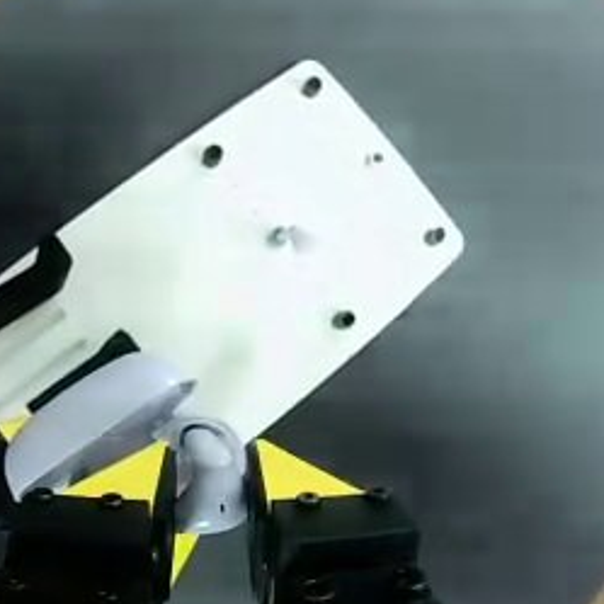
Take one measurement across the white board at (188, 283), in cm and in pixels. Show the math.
Actual size: about 15.9 cm
Edge pixels: (117, 187), (283, 411)
Apparent size = sqrt((283 - 117)^2 + (411 - 187)^2) = 279 px
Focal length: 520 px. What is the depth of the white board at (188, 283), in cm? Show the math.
Distance = focal length * actual size / apparent size = 520 * 15.9 / 279 = 29.6 cm
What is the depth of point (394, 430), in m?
0.289
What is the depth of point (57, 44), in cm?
30.9
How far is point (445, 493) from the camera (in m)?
0.286
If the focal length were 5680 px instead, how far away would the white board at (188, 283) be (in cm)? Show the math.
Distance = focal length * actual size / apparent size = 5680 * 15.9 / 279 = 323.7 cm
